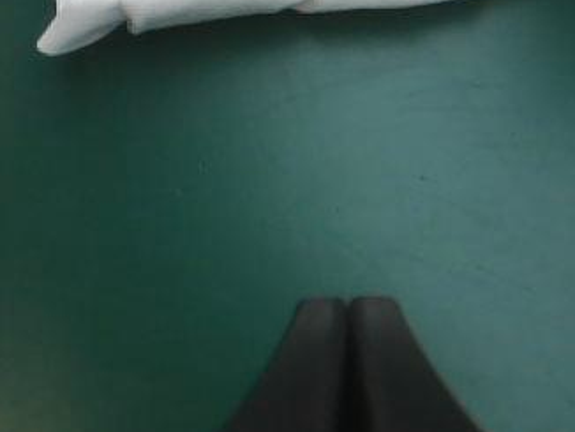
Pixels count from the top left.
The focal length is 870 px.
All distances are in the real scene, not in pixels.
Prompt: How far is the point at (x=6, y=27) to the point at (x=99, y=108)?
Response: About 0.051 m, straight-line.

Prompt: depth of the point at (x=134, y=267)
Response: Its depth is about 0.338 m.

Prompt: How far apart, point to point, are the point at (x=18, y=263) and the point at (x=64, y=316)?
Response: Roughly 0.027 m in a straight line.

Prompt: How much distance lies between the point at (x=157, y=328) and the point at (x=134, y=267), point to point?
Response: It comes to 0.025 m.

Prompt: depth of the point at (x=157, y=328)
Response: Roughly 0.334 m.

